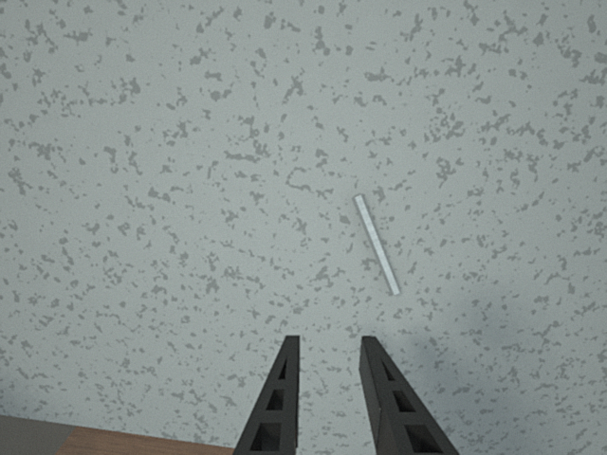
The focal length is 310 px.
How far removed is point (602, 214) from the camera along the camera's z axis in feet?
0.63

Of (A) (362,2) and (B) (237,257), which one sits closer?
(A) (362,2)

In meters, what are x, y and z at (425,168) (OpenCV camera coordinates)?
(0.072, -0.035, 0.184)

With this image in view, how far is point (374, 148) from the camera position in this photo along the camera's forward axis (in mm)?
181

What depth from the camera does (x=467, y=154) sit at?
0.18m

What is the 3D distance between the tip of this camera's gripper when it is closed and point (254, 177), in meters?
0.11

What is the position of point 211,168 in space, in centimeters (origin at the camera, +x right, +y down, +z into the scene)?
(-5.4, -3.5, 18.5)

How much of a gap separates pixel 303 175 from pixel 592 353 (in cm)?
24.0

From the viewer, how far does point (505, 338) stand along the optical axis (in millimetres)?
219

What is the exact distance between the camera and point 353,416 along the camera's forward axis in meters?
0.24

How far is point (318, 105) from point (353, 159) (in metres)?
0.04

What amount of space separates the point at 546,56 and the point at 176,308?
264 mm

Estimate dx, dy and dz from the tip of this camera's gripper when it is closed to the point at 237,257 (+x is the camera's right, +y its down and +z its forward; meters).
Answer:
(-0.052, -0.028, 0.084)

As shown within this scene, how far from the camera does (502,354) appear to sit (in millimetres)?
223

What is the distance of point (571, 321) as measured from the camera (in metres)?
0.21

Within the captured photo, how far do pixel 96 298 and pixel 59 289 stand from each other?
0.02 metres

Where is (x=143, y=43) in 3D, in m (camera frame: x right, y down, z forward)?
(-0.084, -0.097, 0.165)

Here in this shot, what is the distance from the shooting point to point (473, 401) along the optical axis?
0.771 ft

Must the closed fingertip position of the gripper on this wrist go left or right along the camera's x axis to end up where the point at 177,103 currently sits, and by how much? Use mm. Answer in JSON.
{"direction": "left", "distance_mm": 80}

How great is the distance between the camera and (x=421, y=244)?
7.80 inches

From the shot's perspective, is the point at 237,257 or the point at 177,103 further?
the point at 237,257

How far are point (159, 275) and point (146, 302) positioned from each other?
0.077ft

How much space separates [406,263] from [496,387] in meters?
0.12
